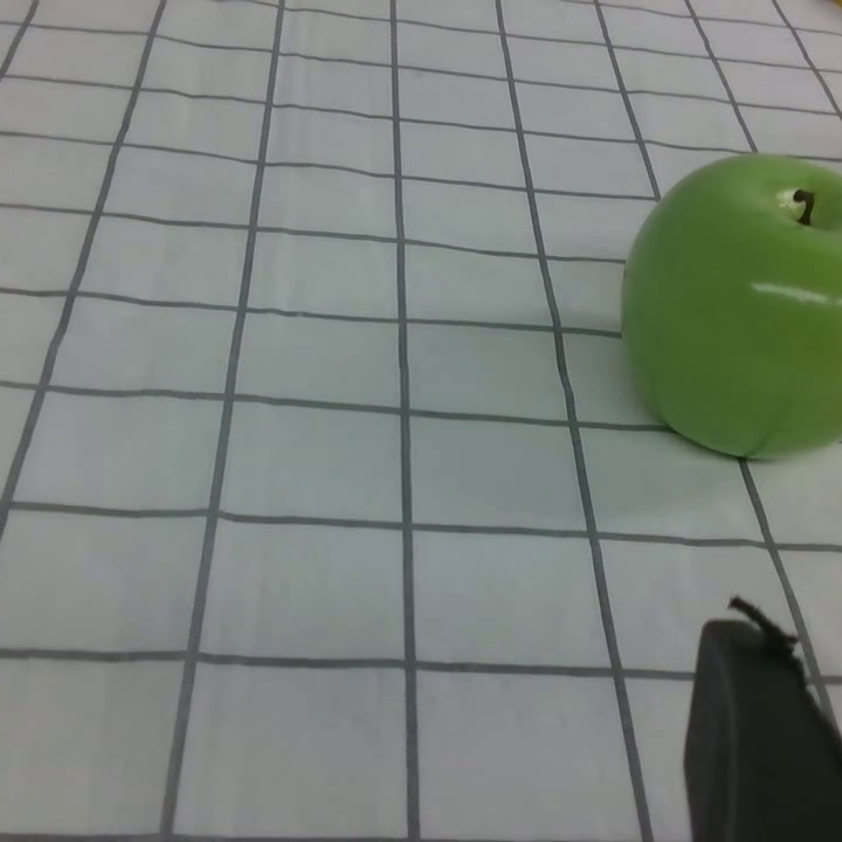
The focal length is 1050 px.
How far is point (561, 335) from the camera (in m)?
0.32
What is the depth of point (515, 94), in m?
0.42
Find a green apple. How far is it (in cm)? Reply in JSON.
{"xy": [777, 270], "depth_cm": 25.0}
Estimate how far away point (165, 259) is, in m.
0.32
